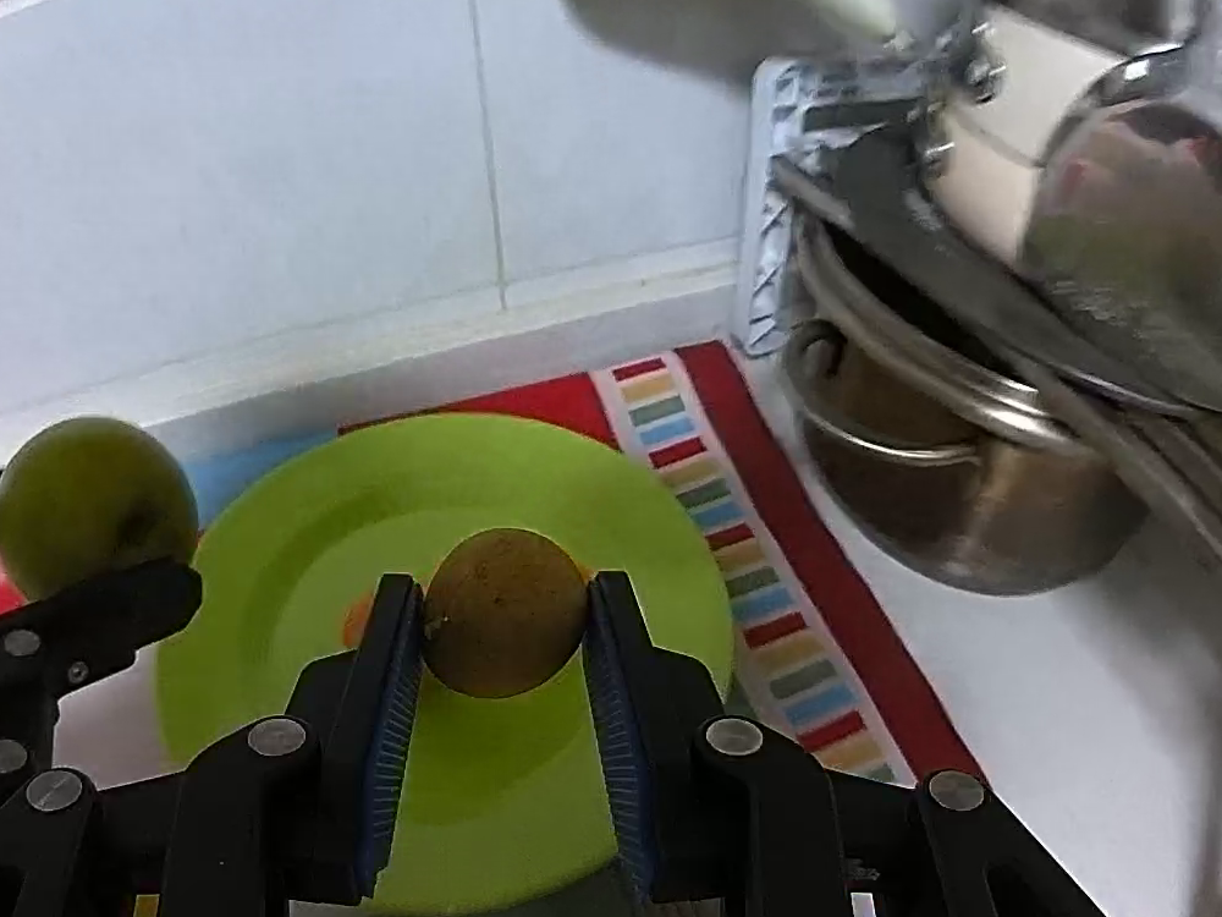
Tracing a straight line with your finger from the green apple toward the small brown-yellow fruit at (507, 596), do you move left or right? right
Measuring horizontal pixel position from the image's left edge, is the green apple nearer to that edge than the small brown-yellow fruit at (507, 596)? yes
